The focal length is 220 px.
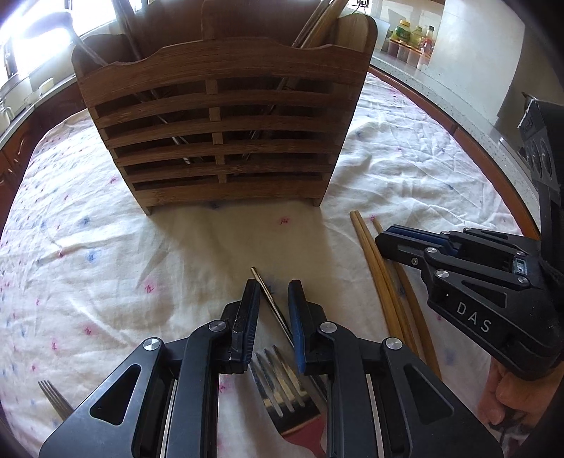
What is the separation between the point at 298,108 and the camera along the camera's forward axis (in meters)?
0.099

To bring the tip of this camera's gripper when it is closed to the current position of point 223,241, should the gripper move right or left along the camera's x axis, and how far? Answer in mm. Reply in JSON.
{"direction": "left", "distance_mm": 32}

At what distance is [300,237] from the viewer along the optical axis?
14.9cm

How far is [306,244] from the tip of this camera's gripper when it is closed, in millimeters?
39

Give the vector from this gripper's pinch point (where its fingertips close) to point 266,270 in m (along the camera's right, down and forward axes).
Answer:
(-0.003, -0.010, 0.003)

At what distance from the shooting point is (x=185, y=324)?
0.111m

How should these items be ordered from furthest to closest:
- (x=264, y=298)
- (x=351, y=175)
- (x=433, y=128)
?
(x=433, y=128) → (x=351, y=175) → (x=264, y=298)

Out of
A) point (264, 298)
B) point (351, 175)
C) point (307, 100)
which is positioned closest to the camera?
point (307, 100)

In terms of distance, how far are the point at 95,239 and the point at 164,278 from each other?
0.256 ft

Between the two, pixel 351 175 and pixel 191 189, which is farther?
pixel 351 175

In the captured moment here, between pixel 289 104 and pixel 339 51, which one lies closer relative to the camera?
pixel 339 51

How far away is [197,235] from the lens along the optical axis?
0.144 metres

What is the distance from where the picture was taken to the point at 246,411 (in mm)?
87

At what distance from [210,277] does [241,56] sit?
121 millimetres

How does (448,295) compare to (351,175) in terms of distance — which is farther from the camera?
(351,175)

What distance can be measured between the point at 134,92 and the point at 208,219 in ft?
0.328

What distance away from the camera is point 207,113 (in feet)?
0.313

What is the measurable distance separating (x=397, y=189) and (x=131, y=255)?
0.775 ft

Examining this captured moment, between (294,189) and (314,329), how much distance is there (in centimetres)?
9.9

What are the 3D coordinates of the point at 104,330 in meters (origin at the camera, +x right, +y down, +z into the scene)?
(-0.109, 0.065, 0.099)

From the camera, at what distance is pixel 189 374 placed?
51 mm

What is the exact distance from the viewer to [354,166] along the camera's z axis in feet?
0.638

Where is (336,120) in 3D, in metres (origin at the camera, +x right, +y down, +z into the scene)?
(0.036, -0.061, 0.105)

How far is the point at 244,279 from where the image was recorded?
5.10 inches

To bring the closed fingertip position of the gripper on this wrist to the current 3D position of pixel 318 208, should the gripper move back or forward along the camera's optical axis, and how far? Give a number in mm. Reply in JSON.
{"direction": "forward", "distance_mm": 33}

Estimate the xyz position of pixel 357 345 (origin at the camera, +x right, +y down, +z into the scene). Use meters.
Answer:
(0.030, 0.040, 0.065)

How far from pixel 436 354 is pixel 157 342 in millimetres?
172
